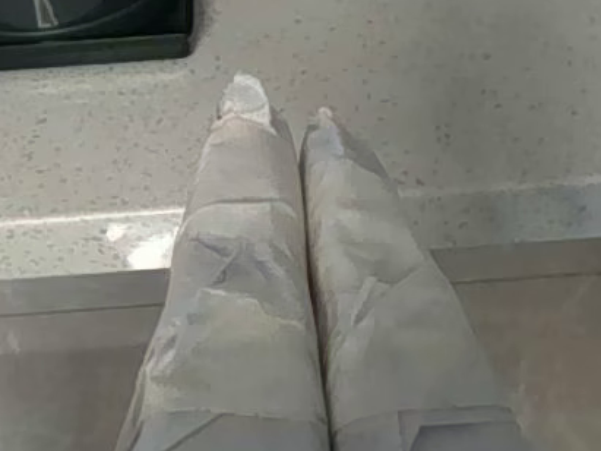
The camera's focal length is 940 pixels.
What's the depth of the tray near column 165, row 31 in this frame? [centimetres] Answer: From the lens, the tray near column 165, row 31 is about 44.6 centimetres away.
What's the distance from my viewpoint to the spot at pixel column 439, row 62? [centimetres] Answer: The distance from the camera to the spot at pixel column 439, row 62 is 43.9 centimetres.
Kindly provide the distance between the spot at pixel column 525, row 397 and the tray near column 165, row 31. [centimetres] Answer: distance from the spot at pixel column 525, row 397 to the tray near column 165, row 31 is roughly 100.1 centimetres
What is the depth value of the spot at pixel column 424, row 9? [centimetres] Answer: The spot at pixel column 424, row 9 lies at roughly 46.5 centimetres from the camera.
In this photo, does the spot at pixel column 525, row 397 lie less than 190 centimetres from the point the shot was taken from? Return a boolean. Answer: true
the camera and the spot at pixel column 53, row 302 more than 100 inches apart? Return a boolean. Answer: false
